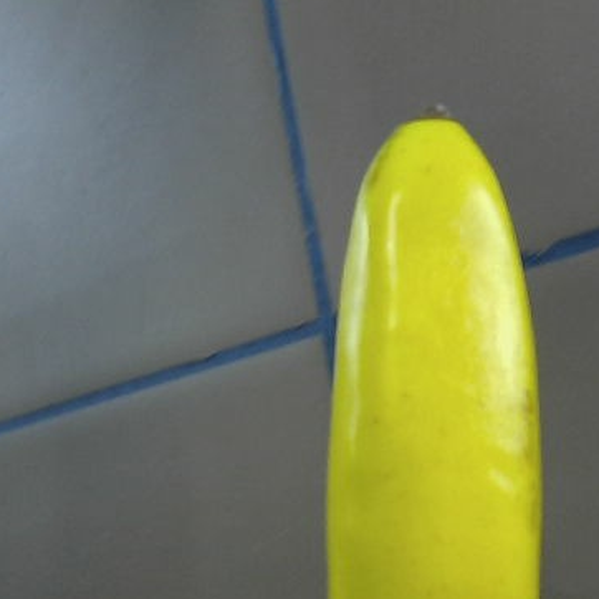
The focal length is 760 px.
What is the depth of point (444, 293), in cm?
13.4
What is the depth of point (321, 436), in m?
0.445
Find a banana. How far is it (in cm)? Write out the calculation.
Pixel: (432, 447)
Endpoints: (331, 435), (538, 435)
Size in pixels = 538 - 331 = 207 px
Real size: about 3.7 cm
Distance from the camera = focal length * real size / size in pixels = 760 * 3.7 / 207 = 13.6 cm
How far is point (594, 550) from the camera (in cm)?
36.1
